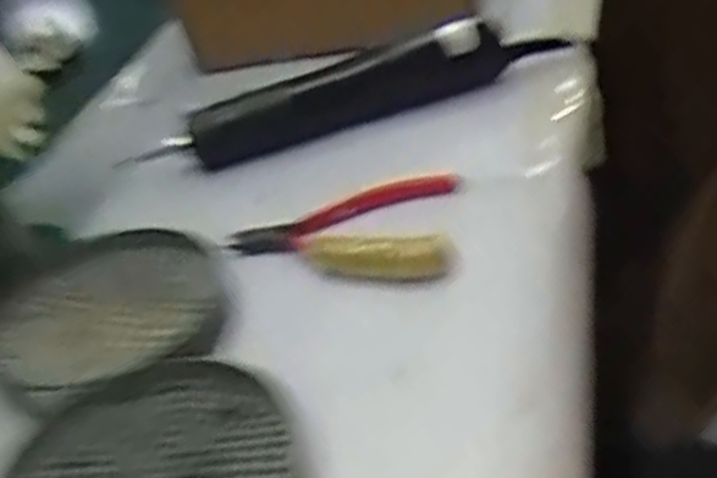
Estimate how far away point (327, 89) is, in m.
0.532
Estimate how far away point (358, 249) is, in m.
0.452
